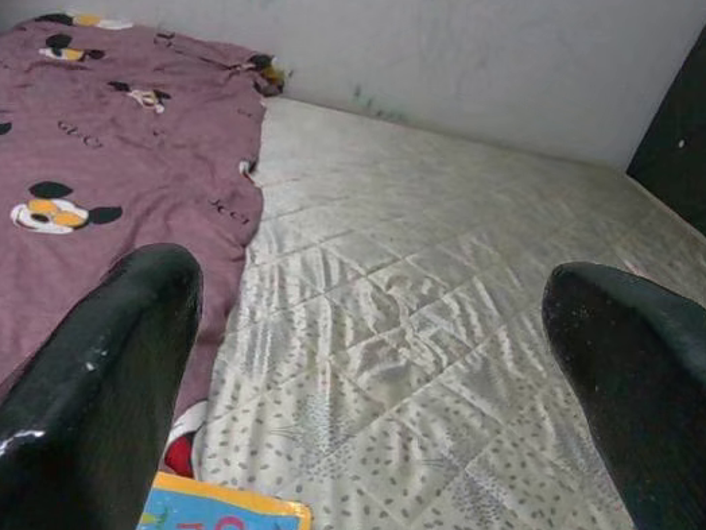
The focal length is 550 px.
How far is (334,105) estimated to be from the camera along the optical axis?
1441 mm

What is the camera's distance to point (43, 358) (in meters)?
0.06

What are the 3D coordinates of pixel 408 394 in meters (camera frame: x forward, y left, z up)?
(0.624, -0.062, -0.145)

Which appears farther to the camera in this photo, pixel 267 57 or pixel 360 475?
pixel 267 57

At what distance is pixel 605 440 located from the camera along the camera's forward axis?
8.5 cm

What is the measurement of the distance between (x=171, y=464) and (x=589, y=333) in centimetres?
43.3

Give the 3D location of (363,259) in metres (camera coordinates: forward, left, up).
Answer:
(0.836, -0.014, 0.008)

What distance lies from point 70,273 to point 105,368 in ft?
2.03

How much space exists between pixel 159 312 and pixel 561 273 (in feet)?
0.22

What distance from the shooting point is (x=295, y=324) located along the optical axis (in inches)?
26.52

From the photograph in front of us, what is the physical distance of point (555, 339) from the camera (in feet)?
0.33

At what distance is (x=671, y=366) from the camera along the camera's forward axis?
0.07m

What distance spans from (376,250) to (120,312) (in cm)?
80.1

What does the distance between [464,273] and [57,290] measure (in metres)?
0.58

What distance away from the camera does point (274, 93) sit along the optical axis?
136.6 centimetres

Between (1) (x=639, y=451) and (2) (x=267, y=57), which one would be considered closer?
(1) (x=639, y=451)

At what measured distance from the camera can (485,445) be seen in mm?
589

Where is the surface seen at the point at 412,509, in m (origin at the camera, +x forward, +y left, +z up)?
(0.504, -0.053, -0.219)

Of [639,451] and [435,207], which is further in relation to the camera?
[435,207]

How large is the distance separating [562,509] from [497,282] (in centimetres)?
40.0

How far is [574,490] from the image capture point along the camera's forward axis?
1.874 ft

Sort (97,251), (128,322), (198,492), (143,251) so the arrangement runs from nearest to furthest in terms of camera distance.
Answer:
(128,322)
(143,251)
(198,492)
(97,251)

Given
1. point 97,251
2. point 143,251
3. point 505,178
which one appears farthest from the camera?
point 505,178
